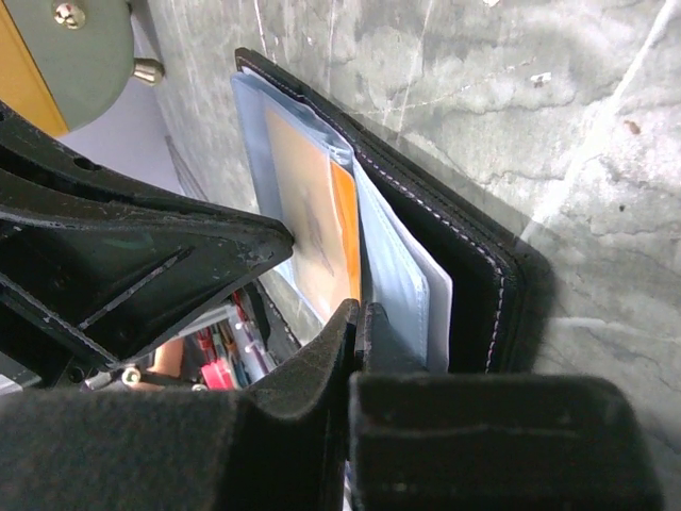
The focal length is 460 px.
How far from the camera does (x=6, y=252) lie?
0.16m

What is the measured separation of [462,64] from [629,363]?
0.06 meters

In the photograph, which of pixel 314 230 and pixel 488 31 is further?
pixel 314 230

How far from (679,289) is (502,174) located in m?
0.03

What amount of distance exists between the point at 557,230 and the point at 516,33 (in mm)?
31

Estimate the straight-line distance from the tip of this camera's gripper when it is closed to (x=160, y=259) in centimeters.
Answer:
8.0

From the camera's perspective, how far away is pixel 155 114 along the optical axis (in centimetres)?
66.2

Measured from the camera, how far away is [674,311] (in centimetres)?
5.9

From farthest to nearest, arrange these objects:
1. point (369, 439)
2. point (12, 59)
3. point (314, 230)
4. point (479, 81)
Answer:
point (12, 59) > point (314, 230) > point (479, 81) > point (369, 439)

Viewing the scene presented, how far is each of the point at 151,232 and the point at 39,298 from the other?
0.139 ft

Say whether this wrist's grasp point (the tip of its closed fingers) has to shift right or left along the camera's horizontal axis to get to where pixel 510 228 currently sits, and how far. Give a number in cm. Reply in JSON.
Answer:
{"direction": "right", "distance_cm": 2.4}

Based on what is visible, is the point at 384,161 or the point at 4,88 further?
the point at 4,88

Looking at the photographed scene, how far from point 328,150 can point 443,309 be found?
0.06 m

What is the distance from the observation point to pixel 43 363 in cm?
17.6

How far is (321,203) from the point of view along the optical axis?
146 millimetres

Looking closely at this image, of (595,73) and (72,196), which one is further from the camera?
(72,196)

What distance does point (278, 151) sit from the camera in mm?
162

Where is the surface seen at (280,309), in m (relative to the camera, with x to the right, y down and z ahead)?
(-0.043, 0.039, 0.339)

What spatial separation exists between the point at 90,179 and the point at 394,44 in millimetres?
129

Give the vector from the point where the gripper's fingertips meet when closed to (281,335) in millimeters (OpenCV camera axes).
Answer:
(-54, 46, 224)

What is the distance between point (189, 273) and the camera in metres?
0.18

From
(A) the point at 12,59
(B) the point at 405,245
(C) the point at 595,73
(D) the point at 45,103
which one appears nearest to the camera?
(C) the point at 595,73

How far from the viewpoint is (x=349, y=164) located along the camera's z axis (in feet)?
0.40

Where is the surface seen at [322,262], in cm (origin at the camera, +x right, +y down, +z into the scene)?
(-0.6, 0.2, 16.7)

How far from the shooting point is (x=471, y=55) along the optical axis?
7.7 cm

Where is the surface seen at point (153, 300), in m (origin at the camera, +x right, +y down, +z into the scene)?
(-0.072, 0.018, 0.186)

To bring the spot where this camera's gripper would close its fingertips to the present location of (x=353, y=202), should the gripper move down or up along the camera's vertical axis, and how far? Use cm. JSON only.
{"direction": "up", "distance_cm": 3.2}
